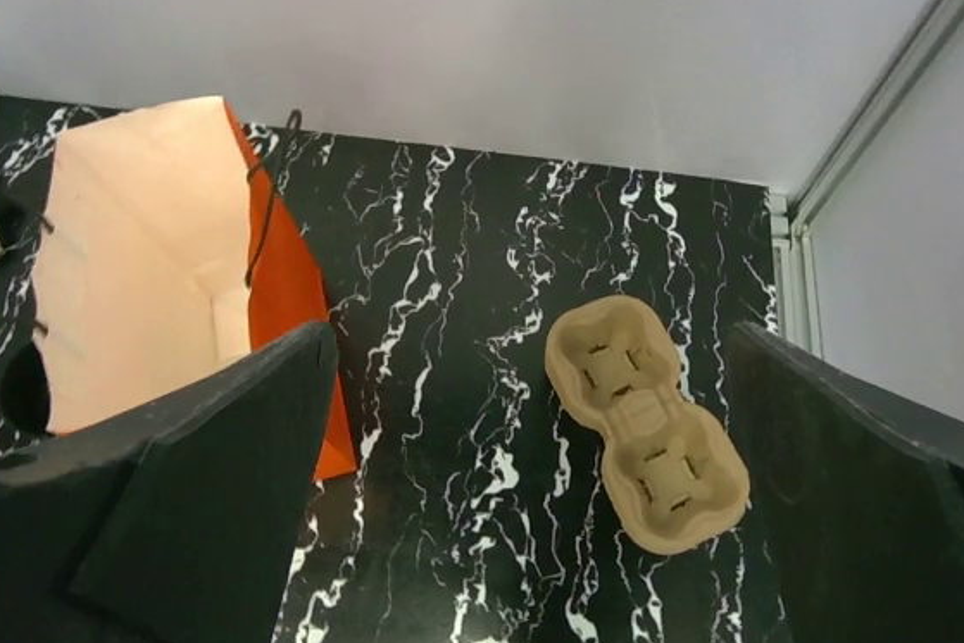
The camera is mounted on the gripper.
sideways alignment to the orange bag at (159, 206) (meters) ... left by 0.262
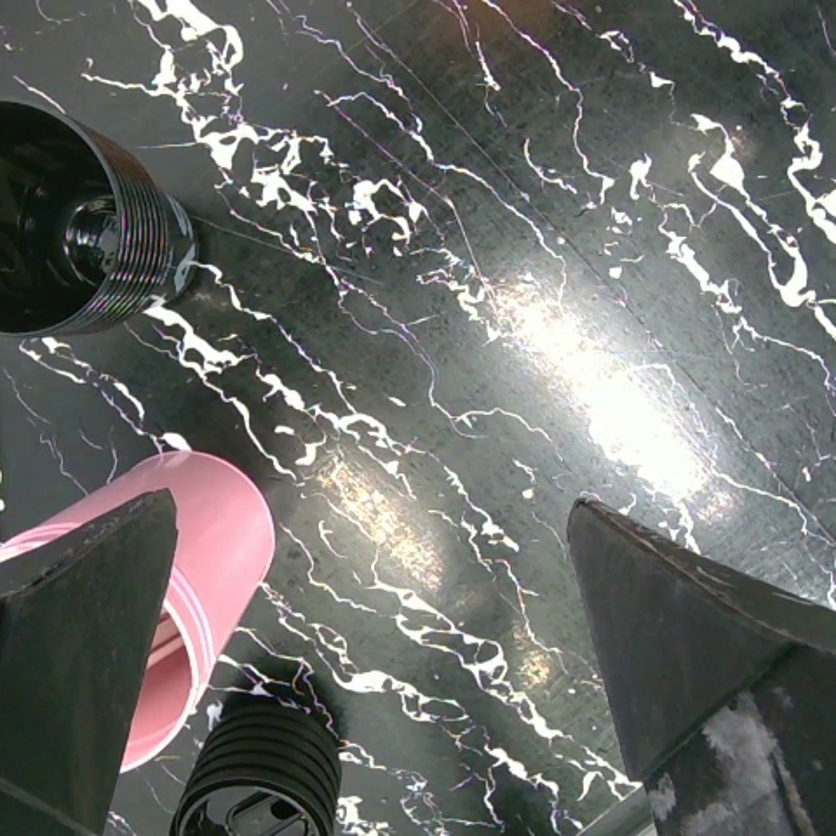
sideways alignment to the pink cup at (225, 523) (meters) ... left by 0.081
